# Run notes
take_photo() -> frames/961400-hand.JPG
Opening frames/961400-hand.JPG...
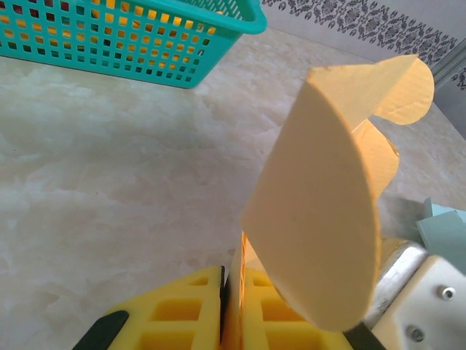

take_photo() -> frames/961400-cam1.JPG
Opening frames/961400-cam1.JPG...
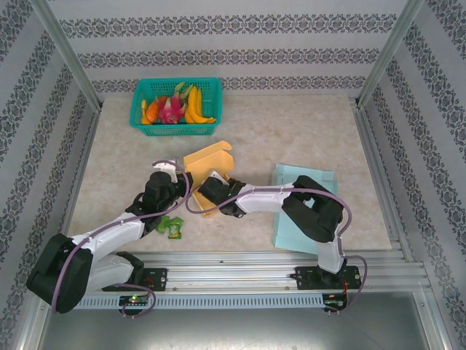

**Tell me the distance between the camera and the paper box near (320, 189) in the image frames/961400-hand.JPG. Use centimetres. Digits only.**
5.0

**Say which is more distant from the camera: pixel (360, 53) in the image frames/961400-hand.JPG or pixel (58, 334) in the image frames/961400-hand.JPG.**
pixel (360, 53) in the image frames/961400-hand.JPG

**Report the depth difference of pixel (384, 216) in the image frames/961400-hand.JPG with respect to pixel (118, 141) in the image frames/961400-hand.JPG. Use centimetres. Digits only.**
9.0

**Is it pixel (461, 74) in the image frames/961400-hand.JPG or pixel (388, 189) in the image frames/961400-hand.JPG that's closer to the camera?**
pixel (388, 189) in the image frames/961400-hand.JPG

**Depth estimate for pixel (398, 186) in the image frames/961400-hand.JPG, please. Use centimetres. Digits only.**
39.7

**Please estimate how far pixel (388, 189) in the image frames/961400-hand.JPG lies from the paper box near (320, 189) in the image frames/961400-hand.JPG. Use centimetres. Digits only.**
39.0

